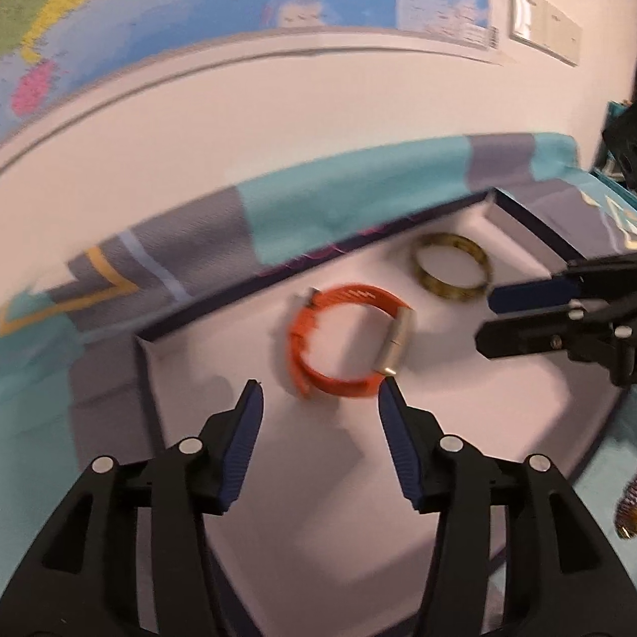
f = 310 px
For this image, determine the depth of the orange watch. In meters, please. Approximately 0.182 m
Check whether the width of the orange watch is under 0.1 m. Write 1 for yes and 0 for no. 1
